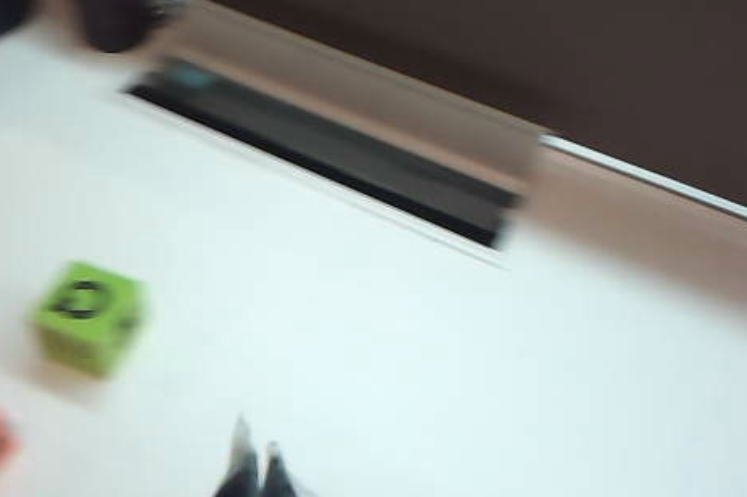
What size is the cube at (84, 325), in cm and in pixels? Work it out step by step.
Actual span ~ 6.5 cm
Endpoints: (69, 364), (107, 271)
Span in the image = sqrt((107 - 69)**2 + (364 - 271)**2) = 100 px
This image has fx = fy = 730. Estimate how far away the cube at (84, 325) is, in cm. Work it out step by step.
Depth = focal length * actual span / span in the image = 730 * 6.5 / 100 = 47.5 cm
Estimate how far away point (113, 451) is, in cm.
46.1
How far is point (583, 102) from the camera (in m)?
0.614
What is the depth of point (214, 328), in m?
0.525
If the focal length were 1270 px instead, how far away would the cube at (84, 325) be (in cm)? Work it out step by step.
Depth = focal length * actual span / span in the image = 1270 * 6.5 / 100 = 82.5 cm
